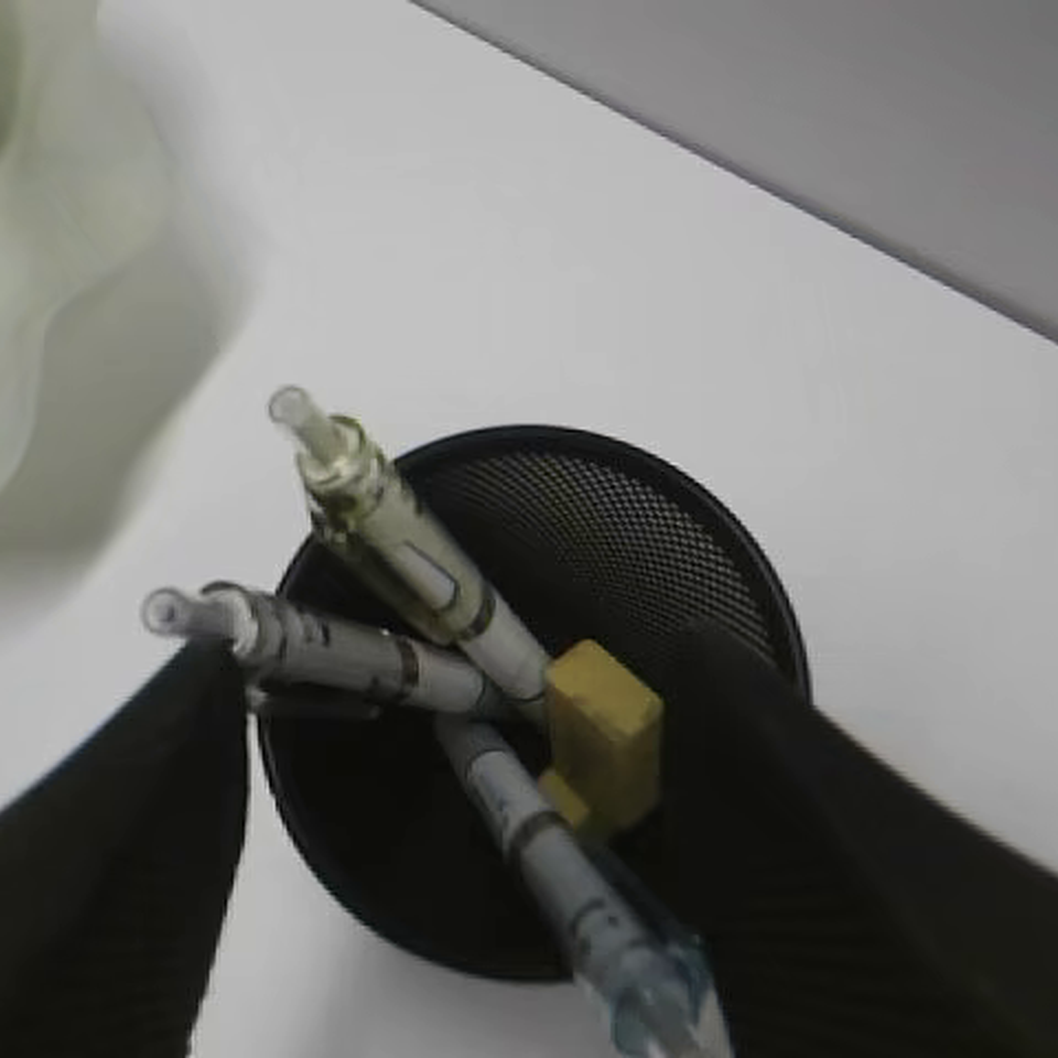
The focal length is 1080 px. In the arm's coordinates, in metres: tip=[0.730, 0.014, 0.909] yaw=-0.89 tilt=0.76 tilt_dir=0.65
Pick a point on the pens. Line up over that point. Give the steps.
Pens: at (400, 549)
Spot straight below the gripper: (443, 762)
Offset right in the picture ≈ -0.006 m
Offset up in the picture ≈ 0.027 m
Picture right, in the arm's axes = (cos(yaw), sin(yaw)) = (cos(-0.89), sin(-0.89)) = (0.629, -0.777)
Picture up, in the arm's axes = (-sin(yaw), cos(yaw)) = (0.777, 0.629)
Move = offset right * picture right + offset up * picture up = -0.006 * (0.629, -0.777) + 0.027 * (0.777, 0.629) = (0.017, 0.022) m
Goal = tip + move = (0.730, 0.014) + (0.017, 0.022) = (0.747, 0.036) m
Distance to move = sqrt(0.017^2 + 0.022^2) = 0.028 m
Lined up to begin with (within 0.02 m)? 0.028 >= 0.02, so no
